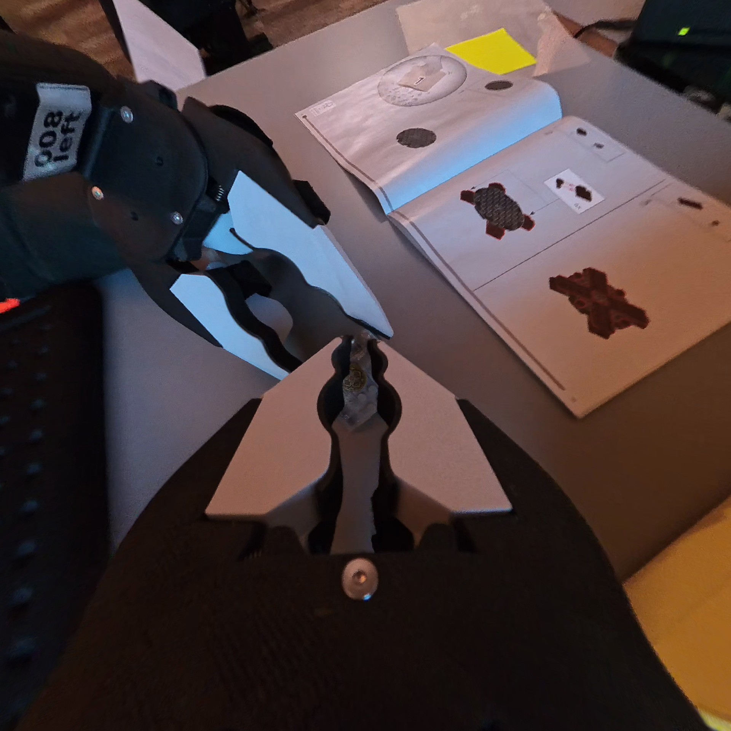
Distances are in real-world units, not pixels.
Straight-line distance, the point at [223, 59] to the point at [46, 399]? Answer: ~187.1 centimetres
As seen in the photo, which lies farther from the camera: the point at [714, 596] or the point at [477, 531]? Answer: the point at [714, 596]
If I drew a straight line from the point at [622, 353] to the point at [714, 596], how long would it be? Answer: ~11.6 centimetres
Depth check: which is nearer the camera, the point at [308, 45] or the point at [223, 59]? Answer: the point at [308, 45]
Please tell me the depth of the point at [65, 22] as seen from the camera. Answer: ~272.2 centimetres
